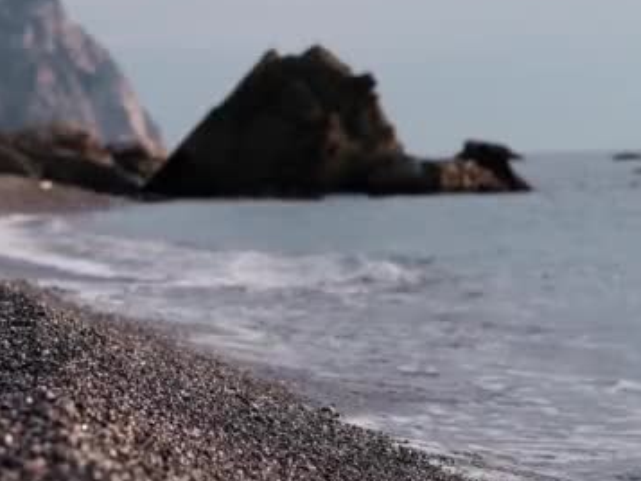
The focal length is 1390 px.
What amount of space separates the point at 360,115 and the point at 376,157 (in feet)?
8.58

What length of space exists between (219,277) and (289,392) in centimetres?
1206

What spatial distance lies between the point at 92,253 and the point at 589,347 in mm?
13324

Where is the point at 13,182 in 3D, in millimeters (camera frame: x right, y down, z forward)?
(-10326, -1962, 46381)

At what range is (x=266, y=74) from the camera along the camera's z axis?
5876 centimetres

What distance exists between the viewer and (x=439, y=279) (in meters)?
24.4

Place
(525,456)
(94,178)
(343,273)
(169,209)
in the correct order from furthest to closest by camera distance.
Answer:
(94,178), (169,209), (343,273), (525,456)

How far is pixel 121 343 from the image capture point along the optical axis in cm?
1153

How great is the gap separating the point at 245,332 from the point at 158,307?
2.40m

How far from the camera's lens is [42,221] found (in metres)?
36.1

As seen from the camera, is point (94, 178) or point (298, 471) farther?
point (94, 178)

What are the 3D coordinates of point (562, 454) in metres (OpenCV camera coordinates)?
(1.77, 1.57, 10.29)

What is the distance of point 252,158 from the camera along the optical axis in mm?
58210

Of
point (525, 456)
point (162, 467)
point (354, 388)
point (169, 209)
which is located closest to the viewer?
point (162, 467)

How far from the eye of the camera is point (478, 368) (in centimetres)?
1407

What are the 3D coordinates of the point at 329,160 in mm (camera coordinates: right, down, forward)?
(375, -3362, 58586)

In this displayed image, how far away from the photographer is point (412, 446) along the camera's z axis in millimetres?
10138

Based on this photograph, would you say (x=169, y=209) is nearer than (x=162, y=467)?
No

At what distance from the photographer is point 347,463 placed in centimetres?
879

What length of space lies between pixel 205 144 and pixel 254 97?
2.84m

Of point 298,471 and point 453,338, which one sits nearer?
point 298,471

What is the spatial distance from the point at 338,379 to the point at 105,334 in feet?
8.03

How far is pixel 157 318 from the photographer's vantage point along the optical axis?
1673 centimetres
